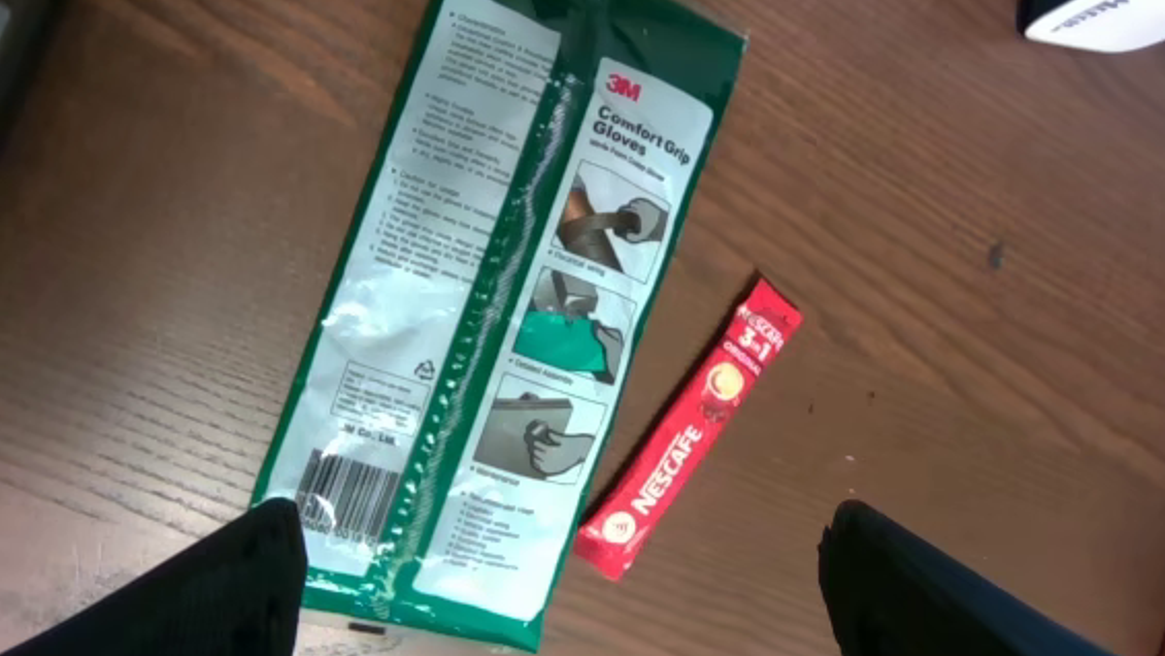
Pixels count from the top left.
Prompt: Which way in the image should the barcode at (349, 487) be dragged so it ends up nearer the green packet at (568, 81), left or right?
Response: right

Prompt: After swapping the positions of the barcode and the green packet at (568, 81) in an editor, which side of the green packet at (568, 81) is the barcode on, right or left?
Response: right

